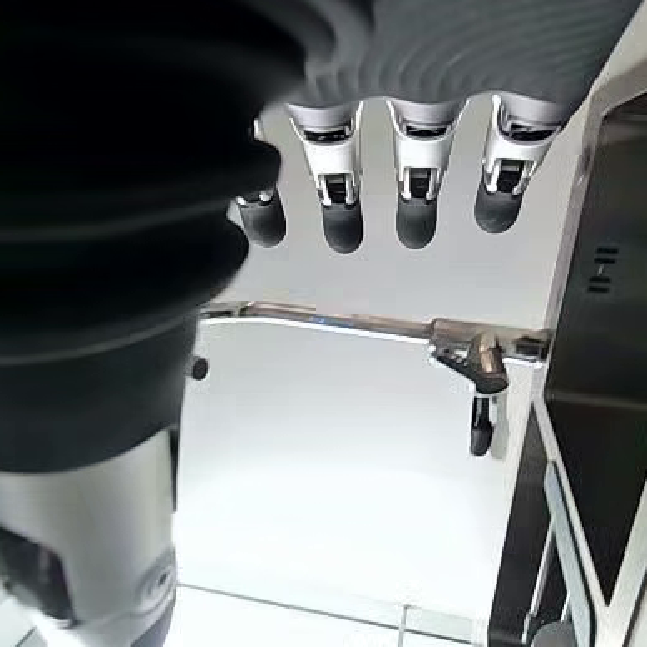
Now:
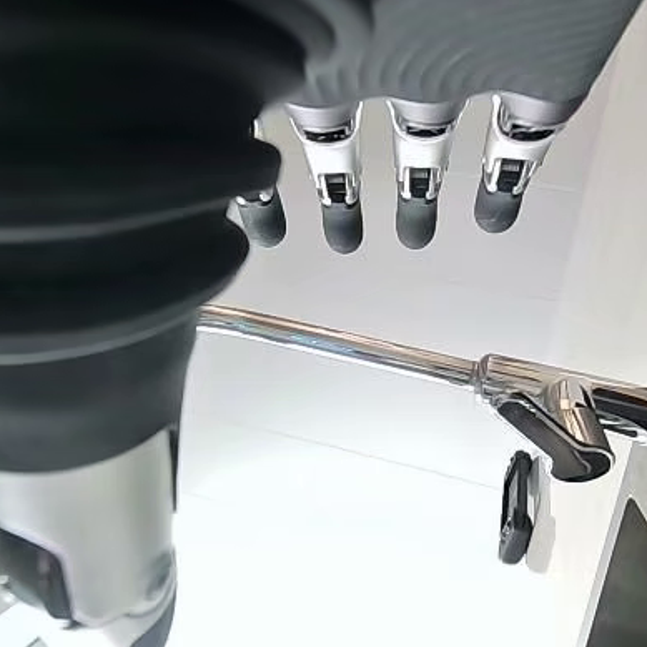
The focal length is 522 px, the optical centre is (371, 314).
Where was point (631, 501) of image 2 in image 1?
[531, 403]
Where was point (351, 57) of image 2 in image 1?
on the gripper
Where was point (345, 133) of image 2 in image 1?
on the gripper
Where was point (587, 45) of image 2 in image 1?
on the gripper
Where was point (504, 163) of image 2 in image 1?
on the gripper
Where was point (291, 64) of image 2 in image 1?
on the gripper
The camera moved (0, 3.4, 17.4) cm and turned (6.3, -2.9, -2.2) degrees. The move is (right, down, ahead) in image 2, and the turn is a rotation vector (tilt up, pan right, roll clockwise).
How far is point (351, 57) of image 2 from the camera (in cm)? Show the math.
Same point in image 1: it moves with the camera, so can't triangulate
Depth ≈ 7.8 cm
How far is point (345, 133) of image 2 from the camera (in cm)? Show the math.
Same point in image 1: it moves with the camera, so can't triangulate
Depth ≈ 13.5 cm
